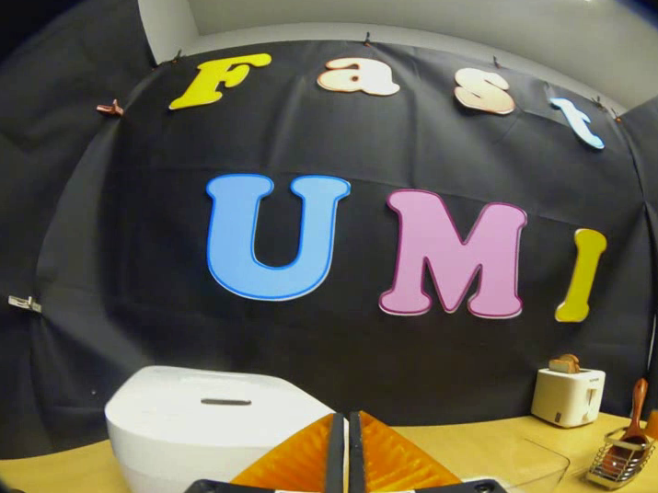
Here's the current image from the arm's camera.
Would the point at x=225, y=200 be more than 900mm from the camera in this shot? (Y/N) N
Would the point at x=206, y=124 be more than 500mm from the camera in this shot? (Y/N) Y
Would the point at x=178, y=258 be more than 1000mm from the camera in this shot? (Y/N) N
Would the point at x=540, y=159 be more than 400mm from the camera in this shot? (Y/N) Y
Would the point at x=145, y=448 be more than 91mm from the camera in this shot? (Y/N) Y
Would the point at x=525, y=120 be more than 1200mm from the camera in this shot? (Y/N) N
